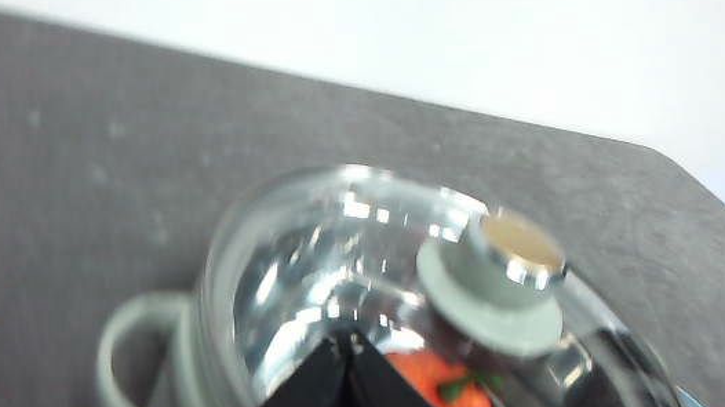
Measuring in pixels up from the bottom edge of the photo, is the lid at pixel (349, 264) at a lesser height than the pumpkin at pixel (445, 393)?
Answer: no
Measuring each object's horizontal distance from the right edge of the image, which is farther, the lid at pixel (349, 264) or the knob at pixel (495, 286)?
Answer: the lid
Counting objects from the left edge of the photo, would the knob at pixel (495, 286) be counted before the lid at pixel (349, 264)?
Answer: no
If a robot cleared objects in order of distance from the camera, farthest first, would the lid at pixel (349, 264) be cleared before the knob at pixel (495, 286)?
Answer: yes
